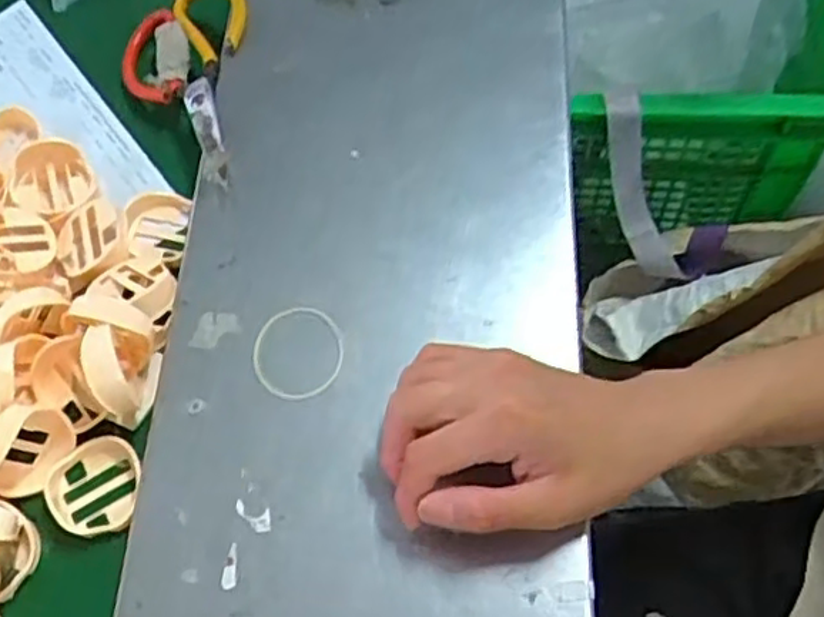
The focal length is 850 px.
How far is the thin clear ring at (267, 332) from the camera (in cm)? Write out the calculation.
Edges: (298, 306), (298, 401)
Physical size ≈ 5.6 cm
Size in pixels = 401 − 306 = 95 px
Depth = focal length × physical size / size in pixels = 850 × 5.6 / 95 = 50.1 cm
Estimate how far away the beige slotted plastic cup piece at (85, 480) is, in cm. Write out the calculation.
Edges: (91, 438), (91, 538)
Physical size ≈ 5.8 cm
Size in pixels = 538 − 438 = 100 px
Depth = focal length × physical size / size in pixels = 850 × 5.8 / 100 = 49.3 cm
